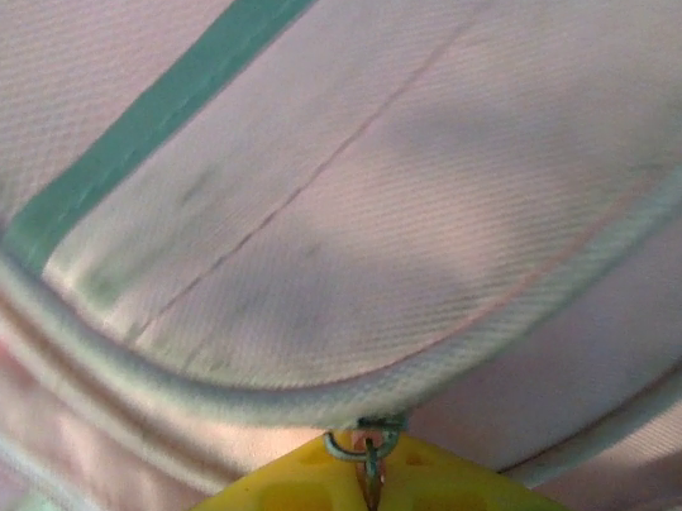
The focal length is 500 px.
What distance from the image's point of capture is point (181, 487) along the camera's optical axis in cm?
11.6

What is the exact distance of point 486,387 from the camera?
0.101 meters

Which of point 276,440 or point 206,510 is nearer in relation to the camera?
point 206,510

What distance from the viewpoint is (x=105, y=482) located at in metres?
0.118

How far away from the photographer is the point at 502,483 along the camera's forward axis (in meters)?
0.069

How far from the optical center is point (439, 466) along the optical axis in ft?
0.247

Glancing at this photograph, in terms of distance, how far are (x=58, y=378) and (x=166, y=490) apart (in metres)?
0.036

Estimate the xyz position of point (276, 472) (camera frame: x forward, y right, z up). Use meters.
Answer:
(0.075, -0.010, -0.033)

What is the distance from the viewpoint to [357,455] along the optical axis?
7.9 cm

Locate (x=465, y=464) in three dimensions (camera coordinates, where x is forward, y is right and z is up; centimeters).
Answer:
(7.6, 2.0, -3.3)

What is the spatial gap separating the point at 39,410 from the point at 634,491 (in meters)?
0.140

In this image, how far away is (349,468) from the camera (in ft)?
0.249

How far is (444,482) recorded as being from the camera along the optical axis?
0.231 ft

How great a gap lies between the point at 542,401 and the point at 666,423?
30mm

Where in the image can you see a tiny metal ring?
(366, 442)
